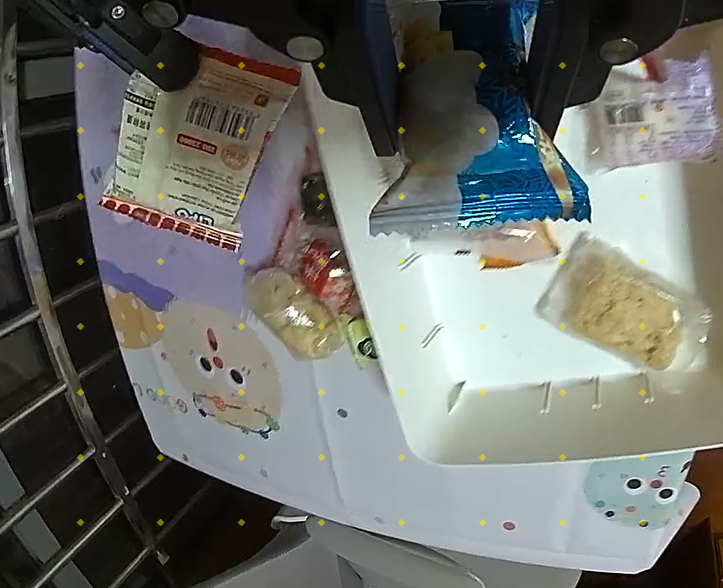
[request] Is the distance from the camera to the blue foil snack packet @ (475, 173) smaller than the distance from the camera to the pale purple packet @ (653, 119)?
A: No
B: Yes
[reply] B
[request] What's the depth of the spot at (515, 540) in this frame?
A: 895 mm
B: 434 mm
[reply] B
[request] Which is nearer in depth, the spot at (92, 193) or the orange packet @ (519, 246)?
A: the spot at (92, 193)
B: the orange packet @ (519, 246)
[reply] B
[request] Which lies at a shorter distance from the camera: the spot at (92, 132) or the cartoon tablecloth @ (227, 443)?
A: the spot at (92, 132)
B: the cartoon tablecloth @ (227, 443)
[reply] A
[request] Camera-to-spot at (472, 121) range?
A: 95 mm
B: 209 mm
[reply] A
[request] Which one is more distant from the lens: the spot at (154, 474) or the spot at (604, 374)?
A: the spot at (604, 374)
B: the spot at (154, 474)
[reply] B
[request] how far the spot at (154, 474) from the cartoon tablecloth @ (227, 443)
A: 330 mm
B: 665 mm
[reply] A
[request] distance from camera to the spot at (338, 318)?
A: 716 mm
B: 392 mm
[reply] B
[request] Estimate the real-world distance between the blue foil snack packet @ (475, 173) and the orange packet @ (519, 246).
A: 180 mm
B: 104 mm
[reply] A
